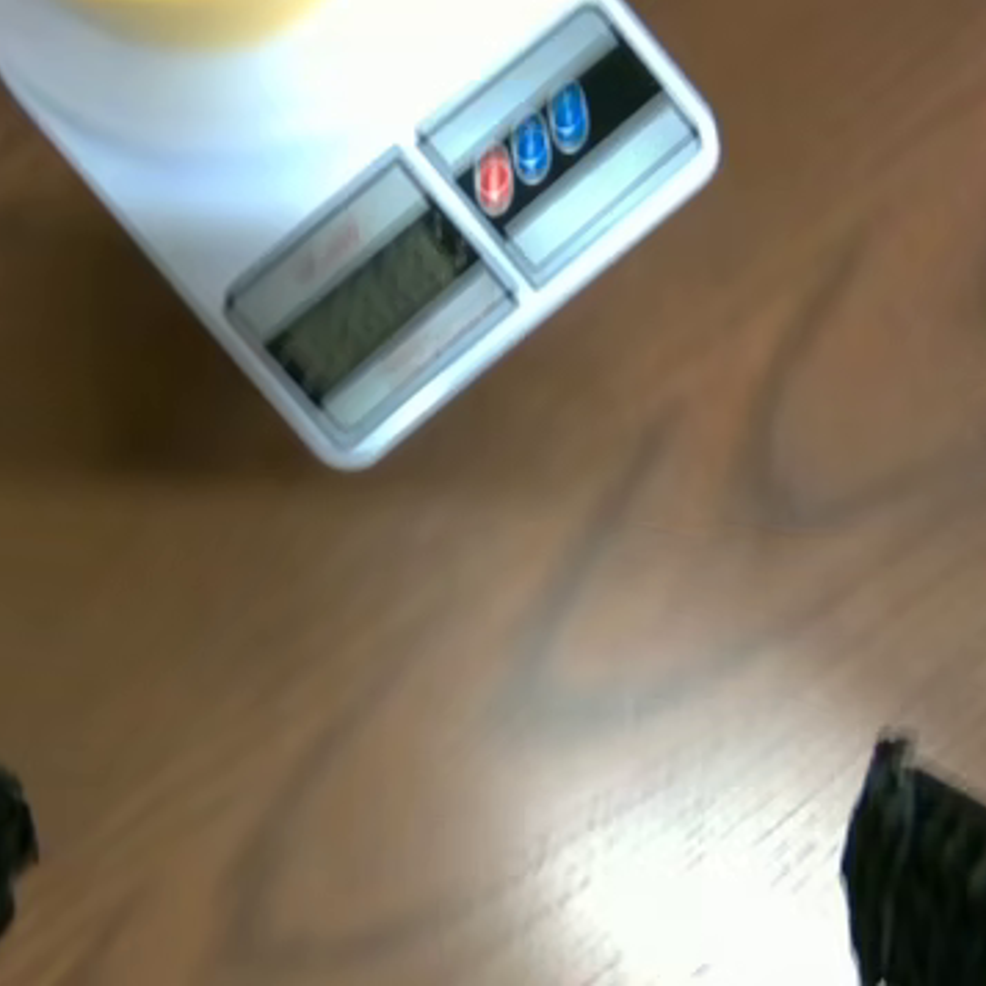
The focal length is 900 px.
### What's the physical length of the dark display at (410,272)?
6.3 cm

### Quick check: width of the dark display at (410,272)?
2.0 cm

